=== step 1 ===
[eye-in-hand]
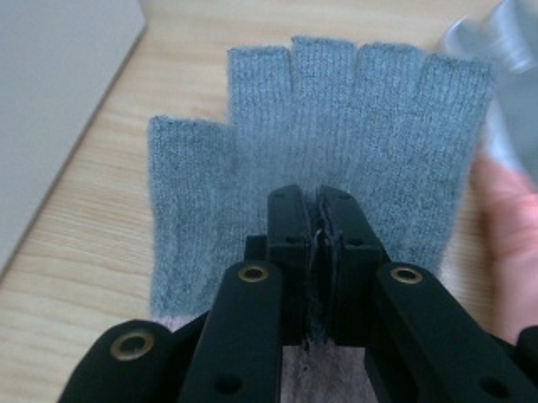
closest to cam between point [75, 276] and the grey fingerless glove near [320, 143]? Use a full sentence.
Between point [75, 276] and the grey fingerless glove near [320, 143], the lens is nearest to the grey fingerless glove near [320, 143].

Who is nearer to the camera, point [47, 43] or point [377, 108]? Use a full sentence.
For point [47, 43] versus point [377, 108], closer to the camera is point [377, 108].

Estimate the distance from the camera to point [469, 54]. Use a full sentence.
Along the camera's viewing axis, point [469, 54] is 189 millimetres out.

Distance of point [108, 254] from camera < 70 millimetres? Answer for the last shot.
no

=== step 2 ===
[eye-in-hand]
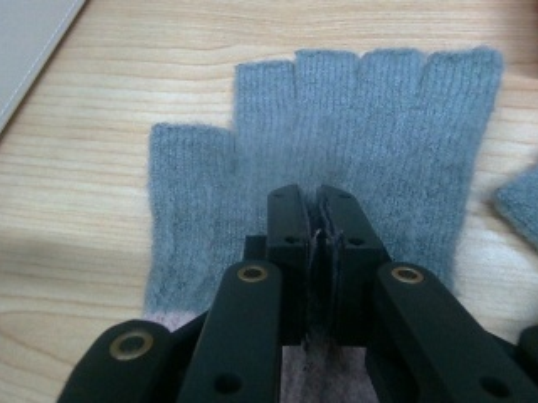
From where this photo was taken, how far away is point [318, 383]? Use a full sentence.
The distance between the lens and point [318, 383] is 77 millimetres.

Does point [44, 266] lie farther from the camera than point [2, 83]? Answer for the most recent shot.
no

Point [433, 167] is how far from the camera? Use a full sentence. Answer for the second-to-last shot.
Point [433, 167] sits 100 millimetres from the camera.

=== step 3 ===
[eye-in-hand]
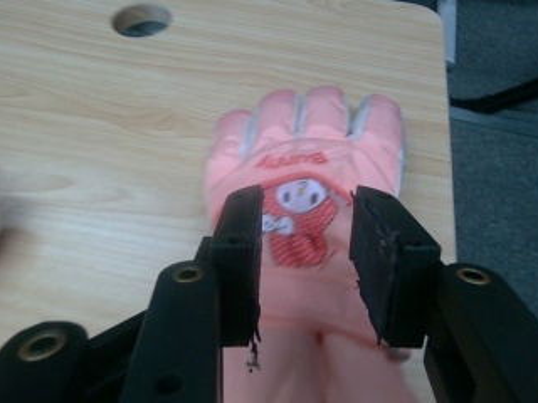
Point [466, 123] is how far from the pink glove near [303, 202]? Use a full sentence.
The distance of the pink glove near [303, 202] from point [466, 123] is about 1098 millimetres.

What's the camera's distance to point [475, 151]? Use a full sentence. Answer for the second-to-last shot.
The picture puts point [475, 151] at a depth of 99 millimetres.

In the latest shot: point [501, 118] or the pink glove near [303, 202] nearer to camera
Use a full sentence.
In the depth comparison of point [501, 118] and the pink glove near [303, 202], the closer one is the pink glove near [303, 202].

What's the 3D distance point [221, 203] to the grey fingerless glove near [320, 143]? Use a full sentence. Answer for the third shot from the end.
The direct distance between point [221, 203] and the grey fingerless glove near [320, 143] works out to 33 millimetres.

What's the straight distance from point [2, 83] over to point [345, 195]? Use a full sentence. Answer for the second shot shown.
Between point [2, 83] and point [345, 195], the distance is 152 millimetres.

